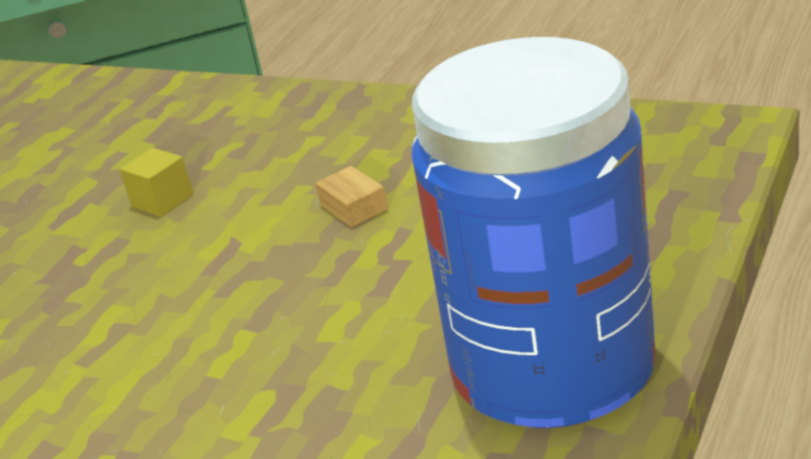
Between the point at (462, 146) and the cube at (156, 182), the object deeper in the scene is the cube at (156, 182).
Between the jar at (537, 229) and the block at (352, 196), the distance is 0.189m.
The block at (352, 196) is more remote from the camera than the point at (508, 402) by 0.134m.
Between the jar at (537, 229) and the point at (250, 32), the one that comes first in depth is the jar at (537, 229).
